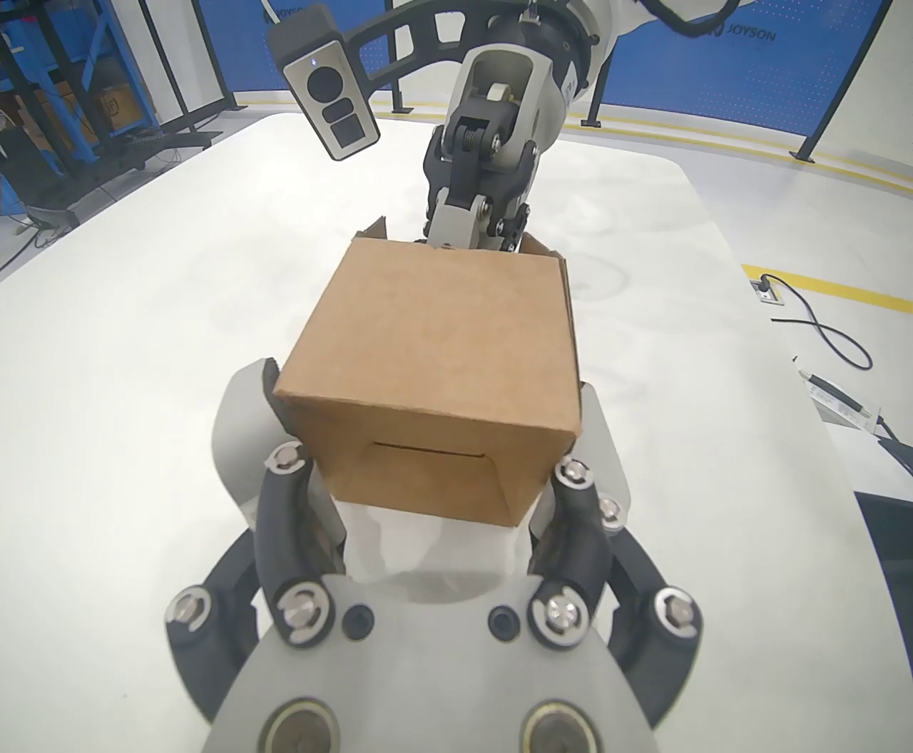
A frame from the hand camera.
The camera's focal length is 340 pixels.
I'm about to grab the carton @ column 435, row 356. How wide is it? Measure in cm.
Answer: 8.3
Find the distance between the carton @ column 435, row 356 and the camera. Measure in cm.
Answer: 10.0
